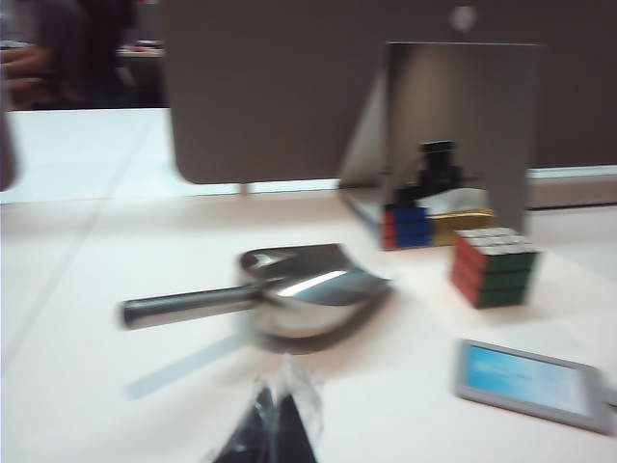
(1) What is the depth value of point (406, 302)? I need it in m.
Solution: 0.425 meters.
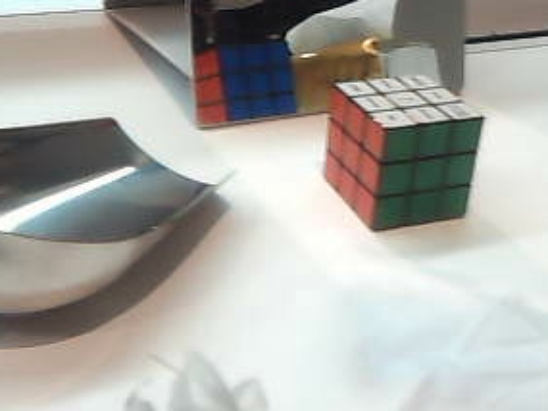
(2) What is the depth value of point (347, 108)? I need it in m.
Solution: 0.445 meters.
